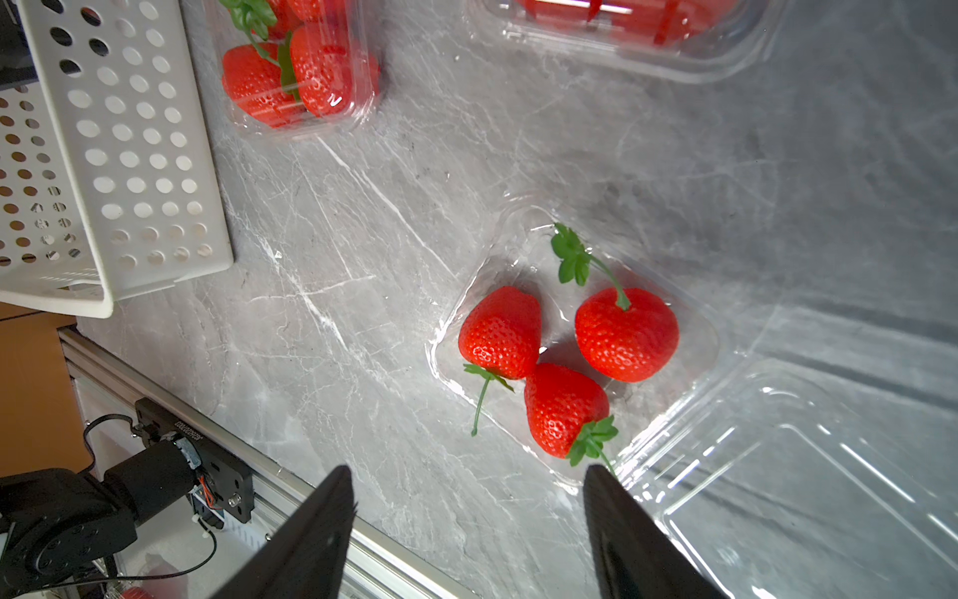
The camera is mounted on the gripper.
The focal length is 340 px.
<question>What vertical correction in the tool frame aligns the tool tip with the white perforated basket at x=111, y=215? Roughly is fine. Reply in plain English.</question>
<answer>Nudge it 4 cm up.</answer>
<question>Is the strawberry at x=500, y=335 sitting left or right of the fingertips? Reply in plain English.</question>
<answer>Right!</answer>
<question>How far to the left or right of where the gripper is pointing is the container at x=726, y=36? Roughly is fine. Reply in plain English.</question>
<answer>Probably 9 cm to the right.</answer>
<question>Left or right of the gripper: the white perforated basket? Reply in plain English.</question>
<answer>The answer is left.</answer>
<question>Do you know how far the fingertips are from the strawberry-filled clamshell at x=520, y=263? Roughly is fine. Reply in plain English.</question>
<answer>I estimate 11 cm.</answer>
<question>how far up or down should you move the gripper, in its own frame, to line up on the container at x=726, y=36? Roughly is fine. Reply in plain English.</question>
<answer>Shift 11 cm up to line up.</answer>
